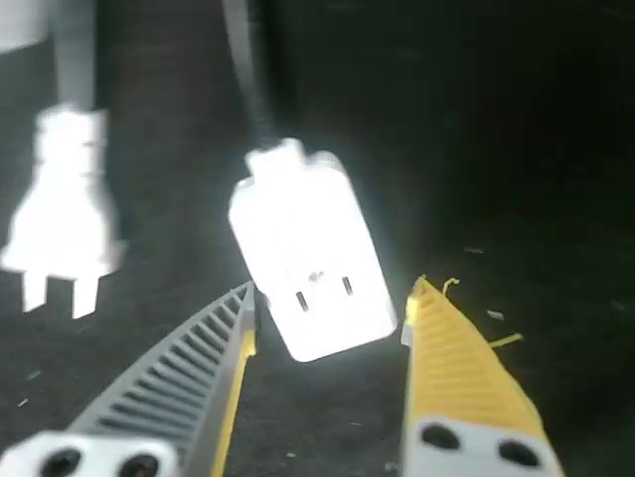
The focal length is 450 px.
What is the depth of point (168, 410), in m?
0.08
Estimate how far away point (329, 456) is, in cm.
17.5
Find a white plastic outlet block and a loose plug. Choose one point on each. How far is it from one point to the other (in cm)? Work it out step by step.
White plastic outlet block: at (309, 263), depth: about 11.5 cm
Loose plug: at (62, 224), depth: about 12.0 cm
Difference across the image: about 6.6 cm
Depth difference = 12.0 - 11.5 = 0.5 cm
Total distance = sqrt(difference across the image^2 + depth difference^2) = sqrt(6.6^2 + 0.5^2) = 6.6 cm
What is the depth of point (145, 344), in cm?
14.6
